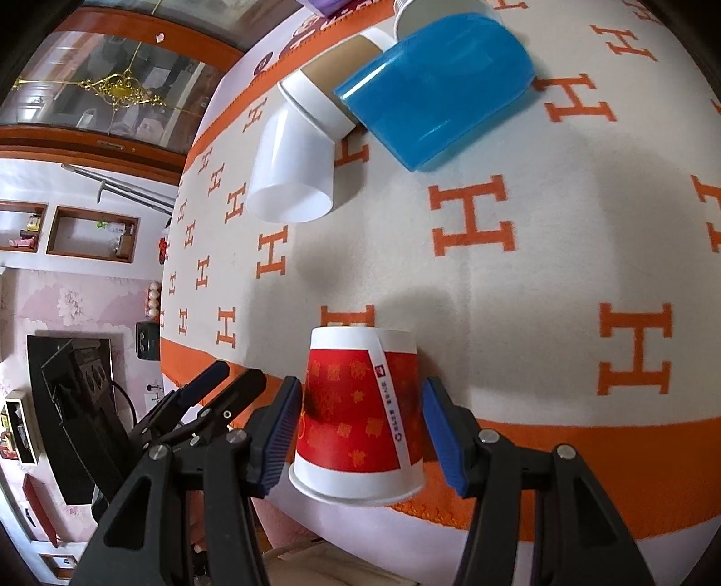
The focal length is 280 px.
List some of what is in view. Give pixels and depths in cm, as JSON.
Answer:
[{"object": "H-patterned blanket", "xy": [519, 279], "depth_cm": 11.9}, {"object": "red paper cup", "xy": [360, 415], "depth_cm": 10.4}]

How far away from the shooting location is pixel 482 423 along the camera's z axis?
0.393 feet

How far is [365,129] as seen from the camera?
0.614 ft

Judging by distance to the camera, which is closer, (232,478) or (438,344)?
(232,478)

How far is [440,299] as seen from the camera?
14.3 centimetres

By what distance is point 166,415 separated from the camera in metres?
0.17

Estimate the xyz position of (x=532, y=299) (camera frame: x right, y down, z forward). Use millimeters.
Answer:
(82, 2, 114)

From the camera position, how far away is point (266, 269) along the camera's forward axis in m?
0.24

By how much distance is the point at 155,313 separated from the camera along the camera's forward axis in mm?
1143

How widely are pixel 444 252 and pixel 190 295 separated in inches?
14.77

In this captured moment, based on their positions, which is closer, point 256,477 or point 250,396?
point 256,477

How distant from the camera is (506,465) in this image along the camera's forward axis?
5.8 centimetres

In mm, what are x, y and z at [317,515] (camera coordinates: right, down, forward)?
(-37, 189, 179)

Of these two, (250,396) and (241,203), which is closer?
(250,396)

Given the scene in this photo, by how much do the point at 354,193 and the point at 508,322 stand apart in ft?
0.43

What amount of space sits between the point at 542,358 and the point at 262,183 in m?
0.19

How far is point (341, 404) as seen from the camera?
0.350 ft

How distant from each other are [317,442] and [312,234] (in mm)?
150
